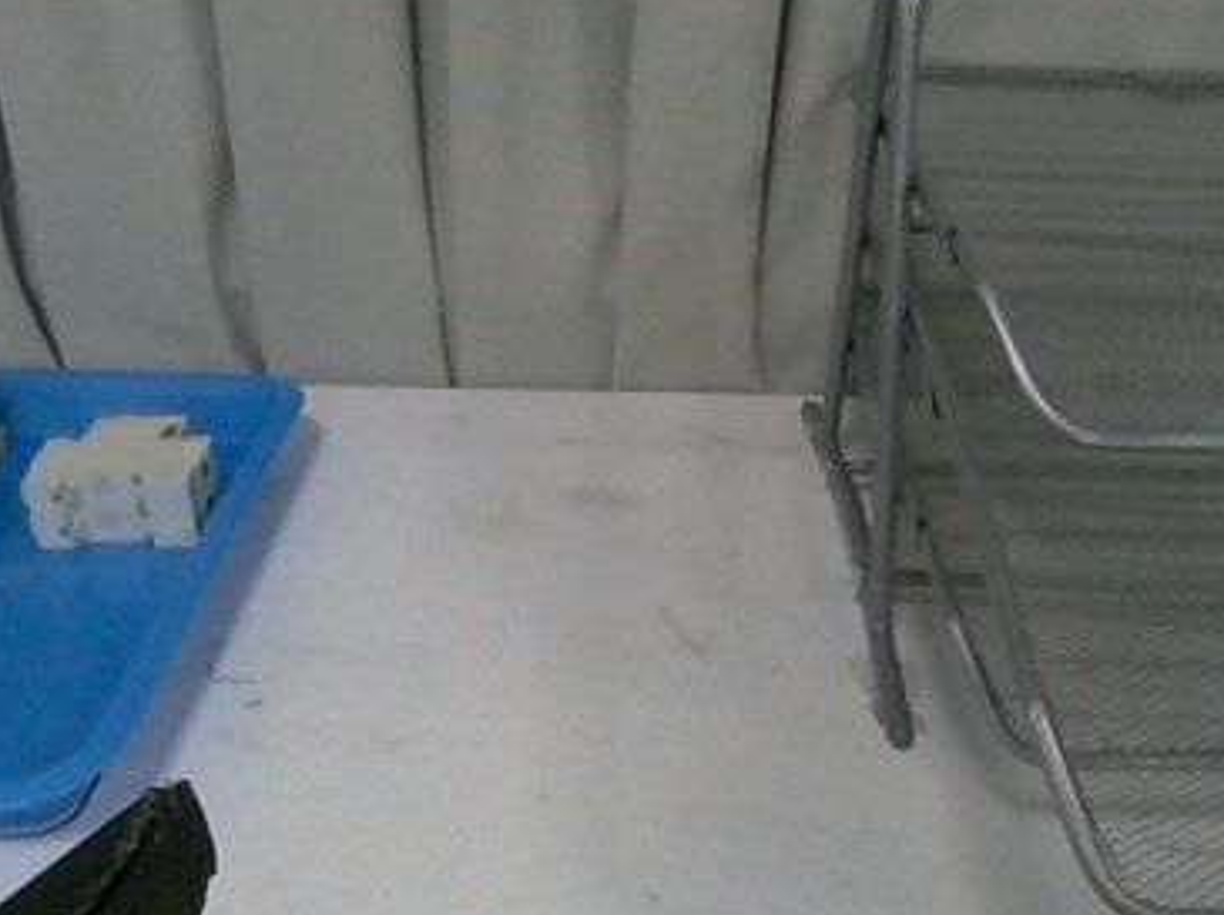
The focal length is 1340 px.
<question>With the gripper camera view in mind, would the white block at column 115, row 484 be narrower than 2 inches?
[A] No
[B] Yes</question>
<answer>A</answer>
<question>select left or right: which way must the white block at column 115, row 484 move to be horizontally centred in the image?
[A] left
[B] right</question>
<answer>B</answer>
